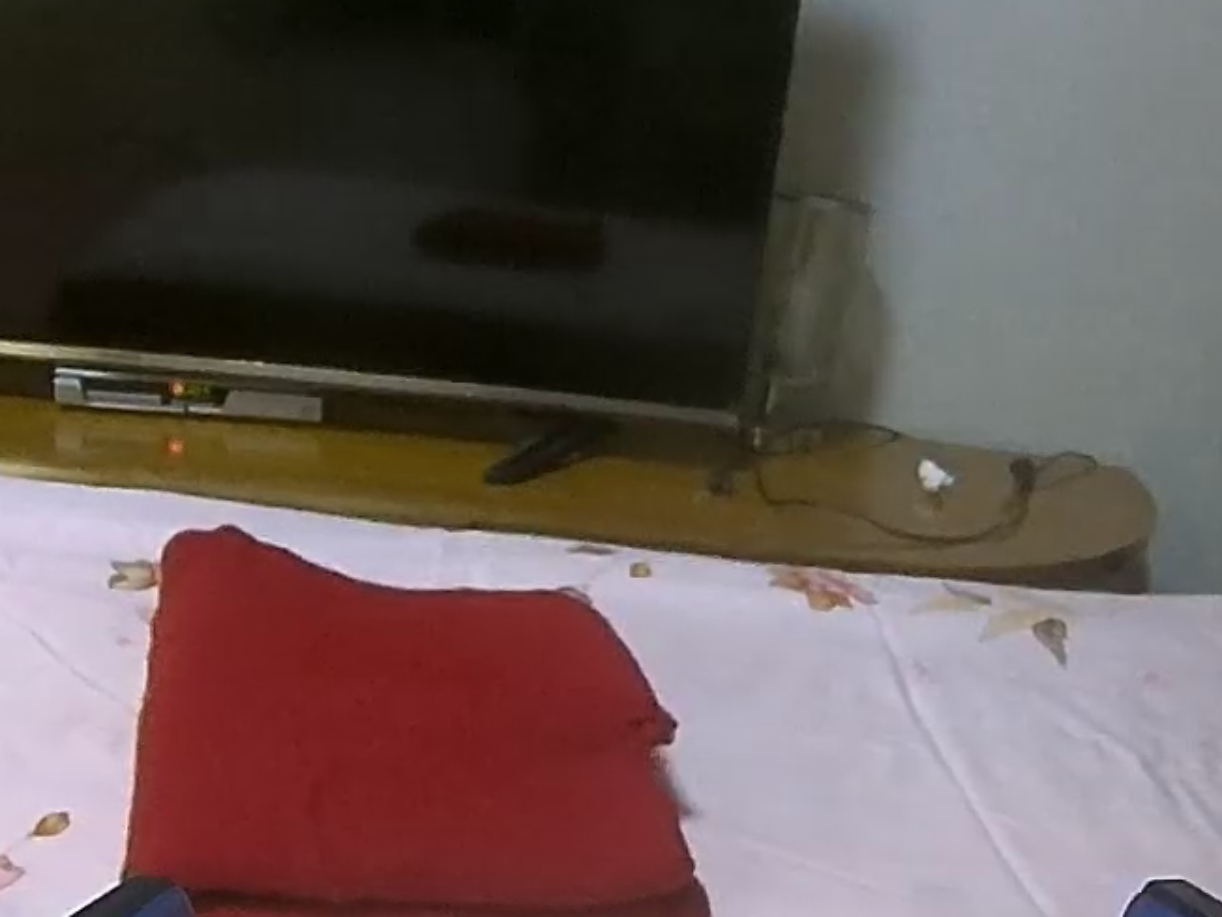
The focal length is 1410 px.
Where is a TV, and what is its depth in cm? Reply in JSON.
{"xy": [177, 14], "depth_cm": 115.9}
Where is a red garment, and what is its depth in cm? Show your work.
Position in the image: (355, 760)
Opposite edges: (139, 732), (656, 750)
Apparent size = sqrt((656 - 139)^2 + (750 - 732)^2) = 517 px
Actual size: about 21.4 cm
Depth = focal length * actual size / apparent size = 1410 * 21.4 / 517 = 58.4 cm
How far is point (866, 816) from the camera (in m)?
0.641
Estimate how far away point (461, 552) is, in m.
0.866
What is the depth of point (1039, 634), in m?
0.878
